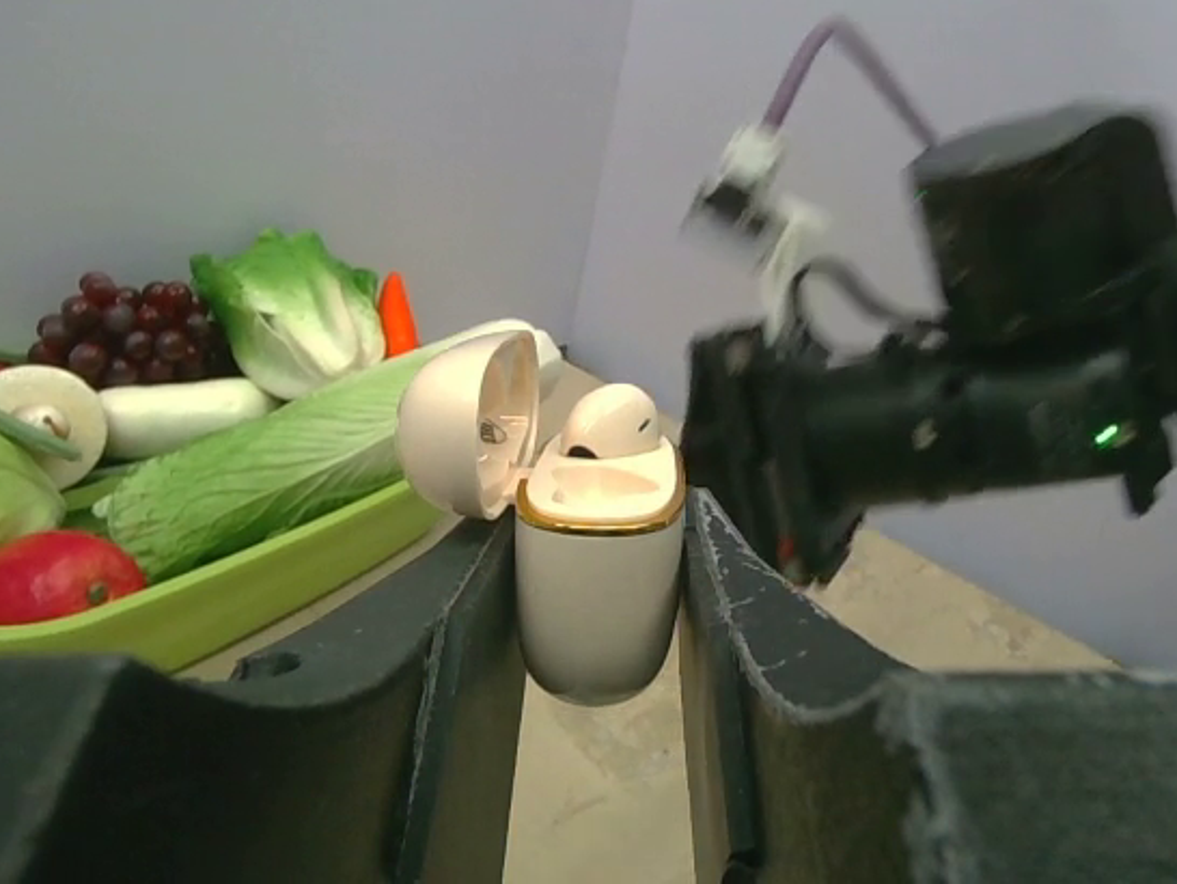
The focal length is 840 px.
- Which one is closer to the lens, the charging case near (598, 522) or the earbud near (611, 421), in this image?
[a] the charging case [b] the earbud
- [a]
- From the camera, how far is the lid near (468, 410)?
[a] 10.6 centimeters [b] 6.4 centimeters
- [a]
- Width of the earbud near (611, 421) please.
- 1.5 centimeters.
